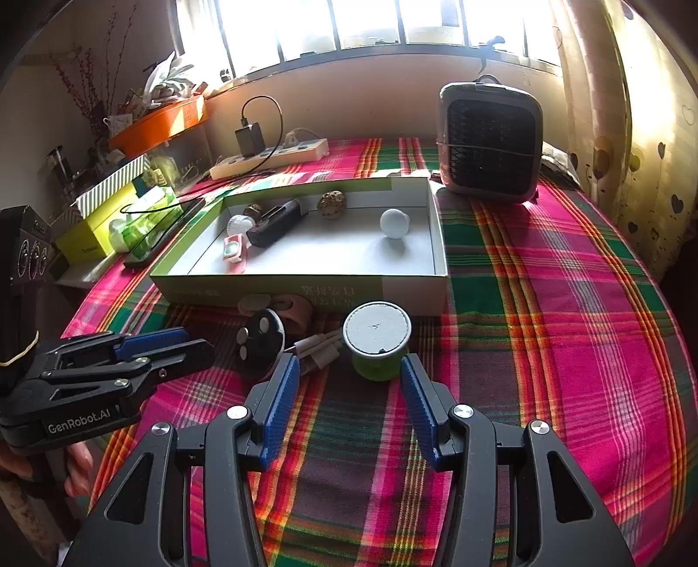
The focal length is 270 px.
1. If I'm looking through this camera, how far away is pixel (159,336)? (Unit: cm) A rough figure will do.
That's 15 centimetres.
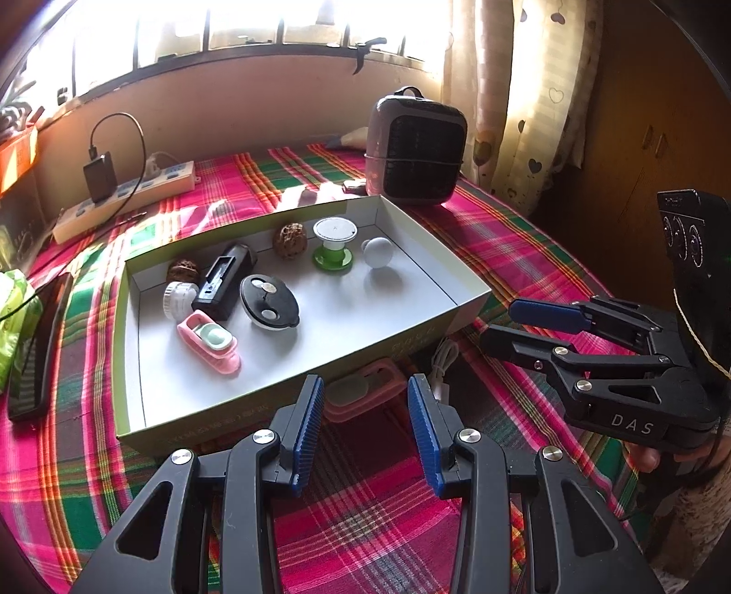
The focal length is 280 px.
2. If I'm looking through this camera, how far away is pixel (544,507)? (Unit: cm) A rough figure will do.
That's 5 centimetres.
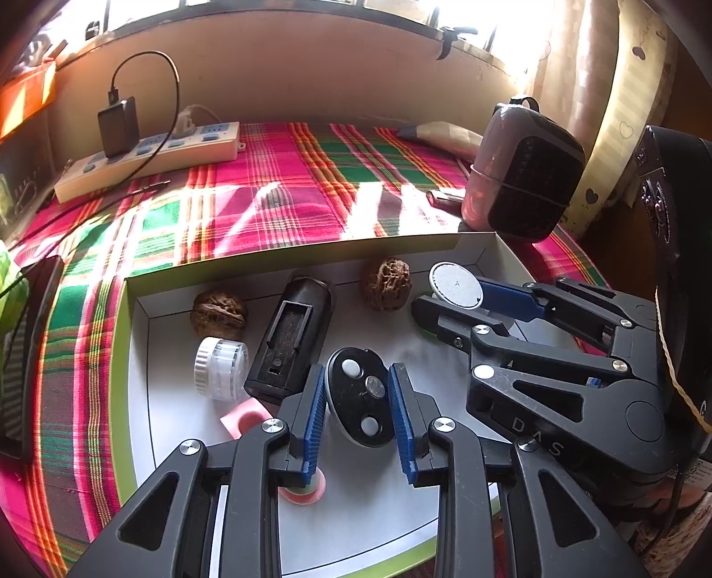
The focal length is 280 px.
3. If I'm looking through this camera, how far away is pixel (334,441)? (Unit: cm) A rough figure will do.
That's 11 centimetres.
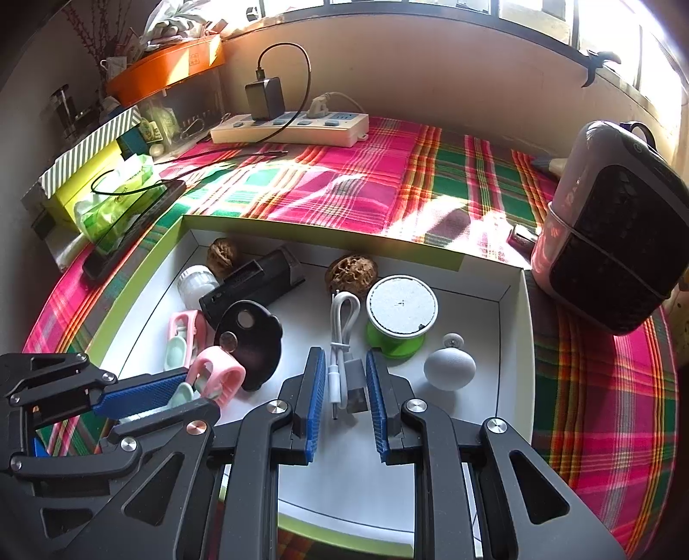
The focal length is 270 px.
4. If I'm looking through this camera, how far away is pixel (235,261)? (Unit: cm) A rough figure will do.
That's 17 centimetres.
